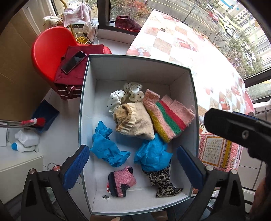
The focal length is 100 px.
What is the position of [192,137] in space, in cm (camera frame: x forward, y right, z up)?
(17.9, 11.7, -4.2)

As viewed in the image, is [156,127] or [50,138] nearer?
[156,127]

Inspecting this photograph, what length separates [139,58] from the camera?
16.6 centimetres

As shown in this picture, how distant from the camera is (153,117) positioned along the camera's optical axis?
0.676ft

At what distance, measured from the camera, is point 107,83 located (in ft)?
0.801

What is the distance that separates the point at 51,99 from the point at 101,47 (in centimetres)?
63.1

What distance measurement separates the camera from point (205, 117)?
0.067 m

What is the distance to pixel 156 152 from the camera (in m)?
0.182

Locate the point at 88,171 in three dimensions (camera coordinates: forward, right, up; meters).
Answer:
(0.157, -0.081, -0.100)

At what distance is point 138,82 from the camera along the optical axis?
10.17 inches

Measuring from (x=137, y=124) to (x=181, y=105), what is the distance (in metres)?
0.107

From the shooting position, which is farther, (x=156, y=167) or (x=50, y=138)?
(x=50, y=138)

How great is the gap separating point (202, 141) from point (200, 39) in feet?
1.617

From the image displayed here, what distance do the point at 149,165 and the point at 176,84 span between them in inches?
7.82

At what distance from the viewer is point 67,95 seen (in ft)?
1.553

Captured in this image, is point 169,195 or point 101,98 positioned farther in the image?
point 101,98

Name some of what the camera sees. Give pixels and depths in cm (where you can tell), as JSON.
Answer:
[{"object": "white open box", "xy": [88, 88], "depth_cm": 16.6}, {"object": "patterned pink carton", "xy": [218, 151], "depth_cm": 15.4}, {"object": "red chair", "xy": [48, 49]}, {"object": "phone", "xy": [73, 61], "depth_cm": 46.6}, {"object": "pink sock", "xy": [122, 180], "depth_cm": 17.5}, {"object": "polka-dot scrunchie", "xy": [125, 95], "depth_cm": 21.0}]

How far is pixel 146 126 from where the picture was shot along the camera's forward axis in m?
0.191
